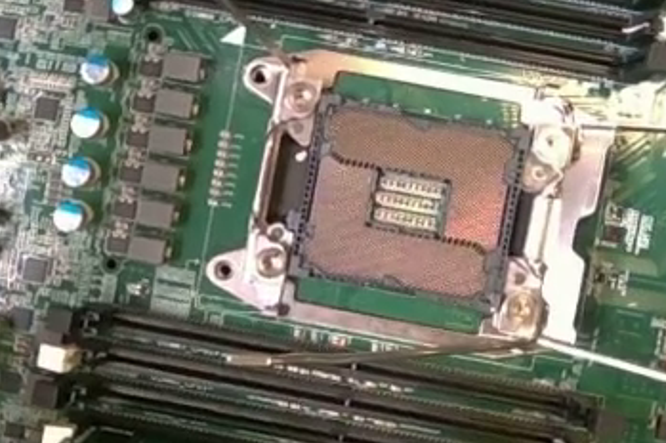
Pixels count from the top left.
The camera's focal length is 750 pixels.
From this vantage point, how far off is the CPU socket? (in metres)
0.212 m

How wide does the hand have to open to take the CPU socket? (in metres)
0.057 m

